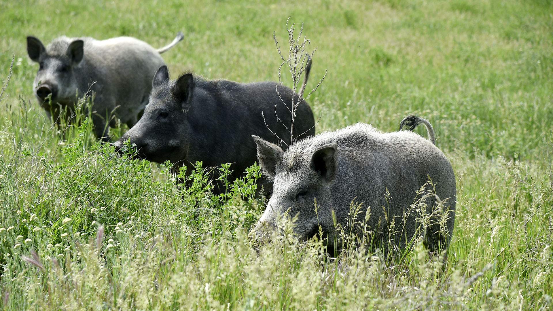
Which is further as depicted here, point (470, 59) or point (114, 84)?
point (470, 59)

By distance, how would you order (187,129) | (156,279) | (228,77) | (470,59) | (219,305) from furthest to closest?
(470,59) → (228,77) → (187,129) → (156,279) → (219,305)

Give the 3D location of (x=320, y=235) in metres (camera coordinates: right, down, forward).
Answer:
(0.25, 0.46, 5.94)

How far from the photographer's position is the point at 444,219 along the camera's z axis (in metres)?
7.13

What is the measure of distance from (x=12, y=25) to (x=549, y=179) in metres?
18.1

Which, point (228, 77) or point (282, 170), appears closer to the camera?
point (282, 170)

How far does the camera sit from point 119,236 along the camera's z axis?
6008mm

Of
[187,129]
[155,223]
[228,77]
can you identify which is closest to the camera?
[155,223]

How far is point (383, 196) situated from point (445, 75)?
15322mm

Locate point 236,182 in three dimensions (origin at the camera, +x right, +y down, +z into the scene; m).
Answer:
(-0.30, 0.20, 7.77)

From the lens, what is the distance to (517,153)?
1316 centimetres

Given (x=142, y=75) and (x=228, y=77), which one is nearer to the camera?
(x=142, y=75)

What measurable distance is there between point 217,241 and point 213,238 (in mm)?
954

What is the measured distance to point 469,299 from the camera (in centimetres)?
613

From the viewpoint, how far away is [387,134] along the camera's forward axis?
9047 mm

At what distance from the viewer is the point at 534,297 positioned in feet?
23.6

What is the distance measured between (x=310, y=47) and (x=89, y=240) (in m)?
20.2

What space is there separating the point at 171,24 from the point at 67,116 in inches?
545

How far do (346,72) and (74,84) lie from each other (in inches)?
332

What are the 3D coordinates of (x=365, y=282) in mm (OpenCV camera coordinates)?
(478, 686, 5570)

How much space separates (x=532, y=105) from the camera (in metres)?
18.4

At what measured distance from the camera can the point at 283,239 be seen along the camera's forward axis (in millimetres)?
6207

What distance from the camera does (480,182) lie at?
1167 cm
